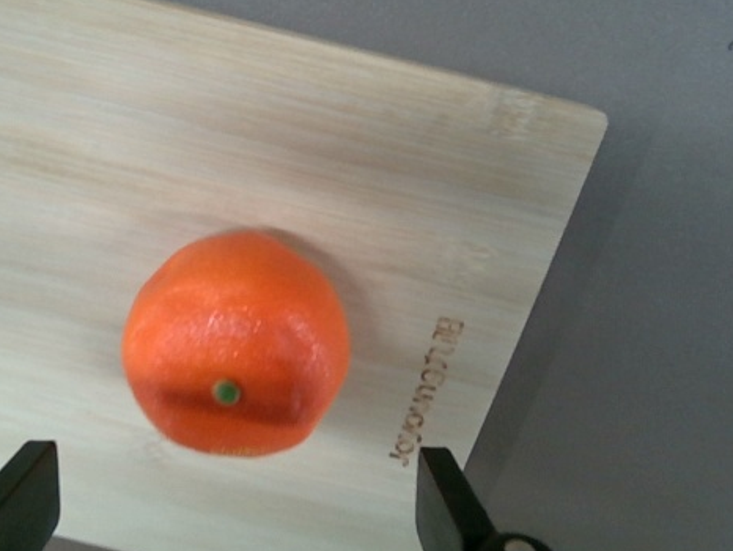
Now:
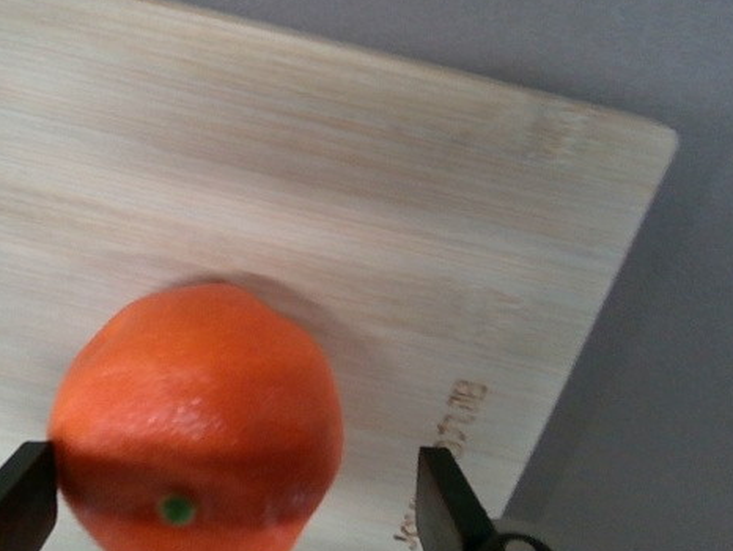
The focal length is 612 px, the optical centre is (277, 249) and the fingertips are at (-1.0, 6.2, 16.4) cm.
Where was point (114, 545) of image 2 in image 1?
[173, 428]
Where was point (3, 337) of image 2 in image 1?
[74, 282]
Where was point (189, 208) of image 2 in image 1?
[227, 175]
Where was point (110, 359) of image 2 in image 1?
[176, 281]
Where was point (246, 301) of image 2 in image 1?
[274, 246]
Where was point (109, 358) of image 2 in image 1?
[174, 280]
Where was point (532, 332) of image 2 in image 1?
[499, 277]
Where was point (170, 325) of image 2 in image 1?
[221, 255]
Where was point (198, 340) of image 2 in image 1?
[243, 268]
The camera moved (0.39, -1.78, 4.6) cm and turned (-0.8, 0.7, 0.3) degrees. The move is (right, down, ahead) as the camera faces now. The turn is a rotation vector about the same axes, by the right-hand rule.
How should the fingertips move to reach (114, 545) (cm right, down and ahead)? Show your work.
Match in image 1: (173, 428)
Lens distortion: small
Without the rotation = (173, 428) rotated by (0.8, -0.7, -0.3) degrees = (167, 420)
Shift in y = 420 - 545 = -125 px
Pixels from centre = 420 - 249 = 171 px
Depth = (focal length · move down - pixels from centre · move ahead) / shift = (612 · (-1.78) - 171 · 4.6) / (-125) = (-1089.36 - 786.6) / (-125) = -1875.96 / (-125) = 15.0 cm
Right of the camera = (x - centre x) · depth / focal length = (114 - 277) · 15.0 / 612 = -4.0 cm
Down from the camera = (y - centre y) · depth / focal length = (545 - 249) · 15.0 / 612 = 7.3 cm
Offset = (right, down, depth) - fingertips = (-4.0, 7.3, 15.0) - (-1.0, 6.2, 16.4) = (-3.0, 1.1, -1.4) cm
Between the fingers? maybe
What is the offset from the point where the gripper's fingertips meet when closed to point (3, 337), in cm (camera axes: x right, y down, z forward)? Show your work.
Match in image 1: (74, 282)
Lens distortion: small
Without the rotation = (74, 282) rotated by (0.8, -0.7, -0.3) degrees = (66, 275)
Shift in x = 66 - 3 = 63 px
Pixels from centre = 66 - 277 = -211 px
Depth = (focal length · move right - pixels from centre · move ahead) / shift = (612 · 0.39 - (-211) · 4.6) / 63 = (238.68 - (-970.6)) / 63 = 1209.28 / 63 = 19.2 cm
Right of the camera = (x - centre x) · depth / focal length = (3 - 277) · 19.2 / 612 = -8.6 cm
Down from the camera = (y - centre y) · depth / focal length = (337 - 249) · 19.2 / 612 = 2.8 cm
Offset = (right, down, depth) - fingertips = (-8.6, 2.8, 19.2) - (-1.0, 6.2, 16.4) = (-7.6, -3.4, 2.8) cm
Between the fingers? no
